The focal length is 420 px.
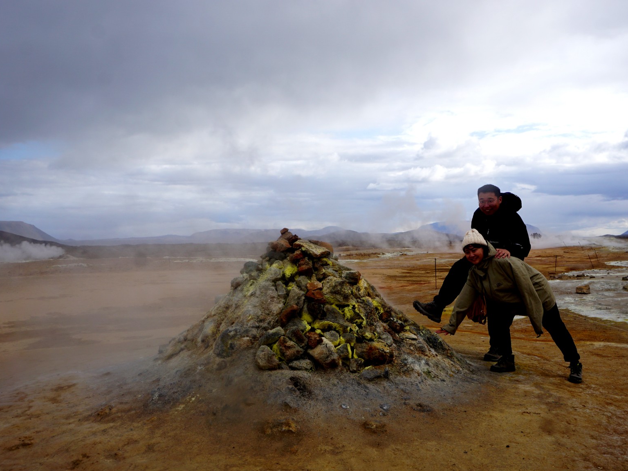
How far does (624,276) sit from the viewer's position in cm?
1258

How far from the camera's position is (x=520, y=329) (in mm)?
8105

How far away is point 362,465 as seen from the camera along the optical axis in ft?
9.62

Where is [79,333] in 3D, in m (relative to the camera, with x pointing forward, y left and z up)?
(8.90, 4.81, -2.03)

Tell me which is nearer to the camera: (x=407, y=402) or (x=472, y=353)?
(x=407, y=402)

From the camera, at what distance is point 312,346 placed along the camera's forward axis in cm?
413

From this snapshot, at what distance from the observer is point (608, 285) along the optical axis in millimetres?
11681

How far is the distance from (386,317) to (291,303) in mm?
1143

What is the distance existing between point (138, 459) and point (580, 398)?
12.5ft

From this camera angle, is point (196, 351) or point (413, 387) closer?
point (413, 387)

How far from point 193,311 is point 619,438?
9604 mm

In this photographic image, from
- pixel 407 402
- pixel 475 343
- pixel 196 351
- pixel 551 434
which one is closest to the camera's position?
pixel 551 434

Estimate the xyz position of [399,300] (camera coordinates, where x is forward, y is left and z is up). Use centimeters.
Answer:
(1281, -262, -200)

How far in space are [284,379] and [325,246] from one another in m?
2.59

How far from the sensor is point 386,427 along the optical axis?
135 inches

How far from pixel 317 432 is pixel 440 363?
1728mm

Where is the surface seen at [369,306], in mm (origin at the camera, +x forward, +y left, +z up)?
(4686, -628, -799)

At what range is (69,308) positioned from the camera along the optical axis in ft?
39.8

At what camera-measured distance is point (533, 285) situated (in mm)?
4055

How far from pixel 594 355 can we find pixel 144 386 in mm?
5631

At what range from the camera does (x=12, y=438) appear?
11.7ft

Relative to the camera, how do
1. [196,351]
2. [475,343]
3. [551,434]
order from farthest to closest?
[475,343], [196,351], [551,434]
